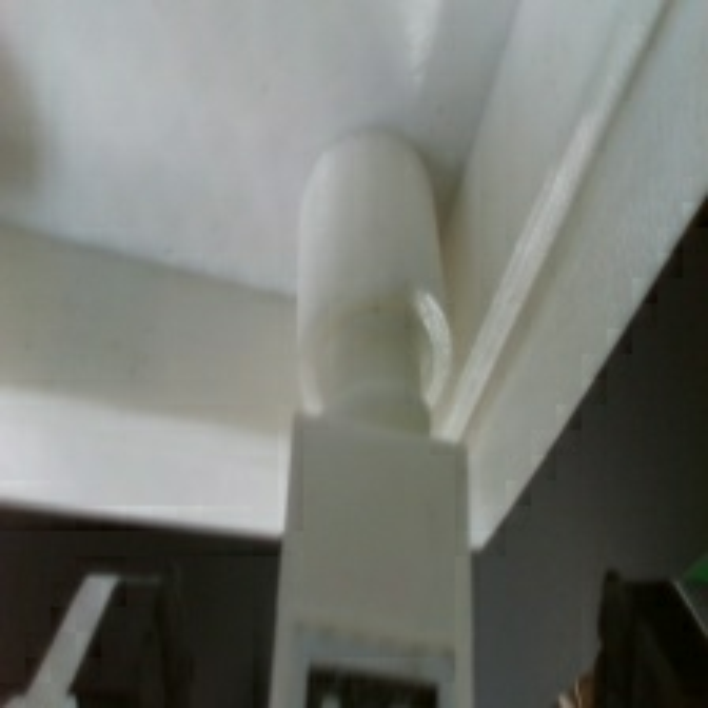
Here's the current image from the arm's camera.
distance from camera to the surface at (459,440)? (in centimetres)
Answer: It's about 12.4 cm away.
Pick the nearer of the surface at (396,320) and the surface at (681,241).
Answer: The closer one is the surface at (396,320).
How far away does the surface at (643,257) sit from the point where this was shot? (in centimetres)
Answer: About 9.7 cm.
